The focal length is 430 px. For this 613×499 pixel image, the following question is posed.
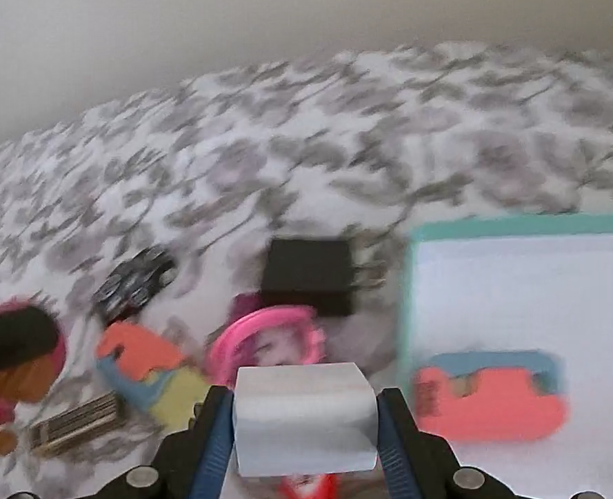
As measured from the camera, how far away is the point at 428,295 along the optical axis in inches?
8.95

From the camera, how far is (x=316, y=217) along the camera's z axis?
11.51 inches

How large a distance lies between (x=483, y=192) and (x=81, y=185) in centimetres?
41.3

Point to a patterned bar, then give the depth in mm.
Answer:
(76, 424), 221 mm

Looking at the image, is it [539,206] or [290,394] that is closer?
[290,394]

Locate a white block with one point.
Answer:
(303,417)

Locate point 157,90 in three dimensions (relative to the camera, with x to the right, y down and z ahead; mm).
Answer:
(-205, -225, 539)

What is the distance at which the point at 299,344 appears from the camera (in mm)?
236

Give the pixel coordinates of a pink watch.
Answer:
(272, 341)

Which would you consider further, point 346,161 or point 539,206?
point 346,161

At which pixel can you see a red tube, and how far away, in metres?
[310, 490], 0.165 metres

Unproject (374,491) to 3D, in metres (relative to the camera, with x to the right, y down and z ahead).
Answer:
(0.032, 0.112, 0.173)

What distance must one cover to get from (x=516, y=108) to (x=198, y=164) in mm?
284

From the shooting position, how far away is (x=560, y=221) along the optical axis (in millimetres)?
204

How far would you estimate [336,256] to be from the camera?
235mm

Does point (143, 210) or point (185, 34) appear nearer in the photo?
point (143, 210)

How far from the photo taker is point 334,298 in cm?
22.7

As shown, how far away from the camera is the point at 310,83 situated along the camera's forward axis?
0.418 m

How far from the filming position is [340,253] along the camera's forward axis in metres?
0.236

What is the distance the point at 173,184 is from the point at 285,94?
0.495ft

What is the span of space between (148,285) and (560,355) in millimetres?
261
